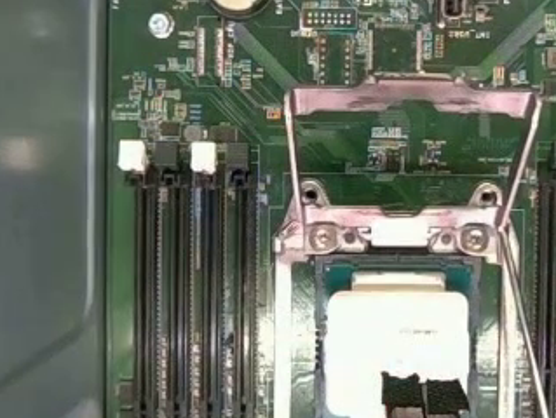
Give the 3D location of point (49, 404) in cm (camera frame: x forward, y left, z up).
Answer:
(20.1, 6.0, -5.2)

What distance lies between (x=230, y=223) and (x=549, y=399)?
11.5 cm

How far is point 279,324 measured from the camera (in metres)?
0.223

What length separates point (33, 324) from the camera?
0.621ft

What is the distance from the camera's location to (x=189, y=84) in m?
0.220

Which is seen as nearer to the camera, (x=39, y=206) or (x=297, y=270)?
(x=39, y=206)

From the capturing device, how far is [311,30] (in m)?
0.213

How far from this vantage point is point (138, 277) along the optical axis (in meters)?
0.224

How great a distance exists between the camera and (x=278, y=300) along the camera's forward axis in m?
0.222

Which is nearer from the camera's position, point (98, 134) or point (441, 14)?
point (441, 14)

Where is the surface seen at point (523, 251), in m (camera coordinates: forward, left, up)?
(0.213, -0.078, -0.014)

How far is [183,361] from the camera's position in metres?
0.226

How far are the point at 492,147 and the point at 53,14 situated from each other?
0.133 meters

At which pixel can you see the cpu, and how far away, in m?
(391, 338), 0.212 m

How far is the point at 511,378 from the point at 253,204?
0.099 meters

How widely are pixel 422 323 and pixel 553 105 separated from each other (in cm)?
8.0

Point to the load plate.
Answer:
(412, 93)

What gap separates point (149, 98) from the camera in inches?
8.73
